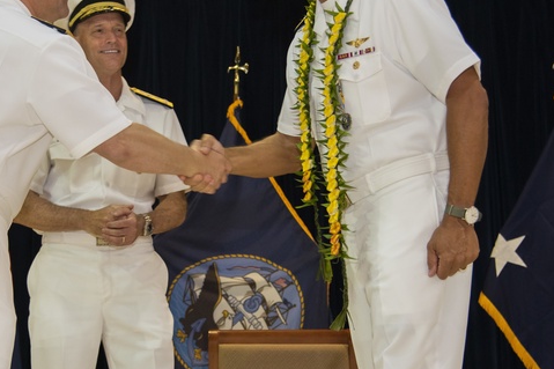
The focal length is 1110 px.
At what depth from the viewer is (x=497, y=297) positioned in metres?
5.78

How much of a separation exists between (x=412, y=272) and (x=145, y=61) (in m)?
3.97

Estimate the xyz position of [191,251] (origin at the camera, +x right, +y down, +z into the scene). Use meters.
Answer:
(-0.45, 0.35, 5.78)

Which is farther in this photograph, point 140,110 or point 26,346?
point 26,346

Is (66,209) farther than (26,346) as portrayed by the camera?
No

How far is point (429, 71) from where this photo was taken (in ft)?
9.49

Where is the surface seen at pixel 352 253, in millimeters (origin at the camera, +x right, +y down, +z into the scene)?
(202, 188, 3044)

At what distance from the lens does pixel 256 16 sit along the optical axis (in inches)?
261

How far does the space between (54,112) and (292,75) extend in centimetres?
91

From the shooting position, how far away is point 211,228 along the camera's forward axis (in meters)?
5.83

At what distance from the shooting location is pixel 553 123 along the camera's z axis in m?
6.75

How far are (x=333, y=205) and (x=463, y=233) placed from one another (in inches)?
16.5

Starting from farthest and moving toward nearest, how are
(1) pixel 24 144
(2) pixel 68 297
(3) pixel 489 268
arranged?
(3) pixel 489 268 → (2) pixel 68 297 → (1) pixel 24 144

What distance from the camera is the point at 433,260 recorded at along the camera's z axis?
2798mm

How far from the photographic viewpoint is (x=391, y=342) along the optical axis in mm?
2794

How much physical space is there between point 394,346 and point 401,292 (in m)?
0.14

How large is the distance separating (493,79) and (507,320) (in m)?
1.65

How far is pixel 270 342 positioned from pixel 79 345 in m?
1.39

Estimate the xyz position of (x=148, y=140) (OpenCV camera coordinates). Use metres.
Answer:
(-0.34, -0.12, 2.93)

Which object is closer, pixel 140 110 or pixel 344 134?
pixel 344 134

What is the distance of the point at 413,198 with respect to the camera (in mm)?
2878

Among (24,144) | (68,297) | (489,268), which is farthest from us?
(489,268)

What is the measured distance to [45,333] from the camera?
381 centimetres
